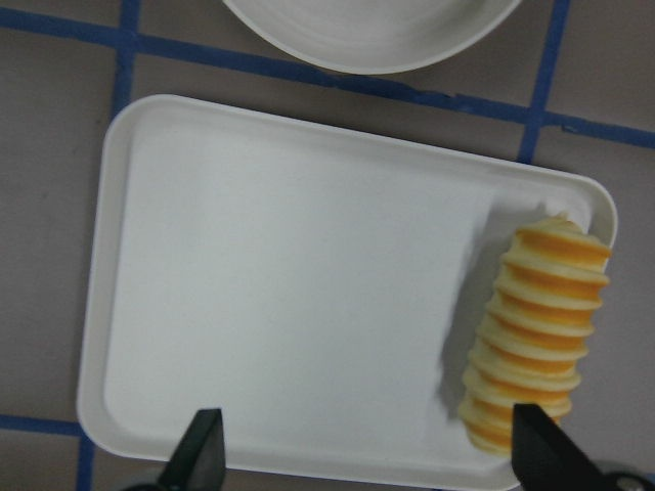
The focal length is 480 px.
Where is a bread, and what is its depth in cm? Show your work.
Position in the image: (535, 326)
Endpoints: (497, 453), (571, 221)
Apparent span = sqrt((571 - 497)**2 + (453 - 221)**2) = 244 px
Actual span ~ 14.2 cm
Depth = focal length * actual span / apparent span = 480 * 14.2 / 244 = 27.9 cm
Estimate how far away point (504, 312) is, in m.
0.28
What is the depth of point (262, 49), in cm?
26.6
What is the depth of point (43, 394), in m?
0.30
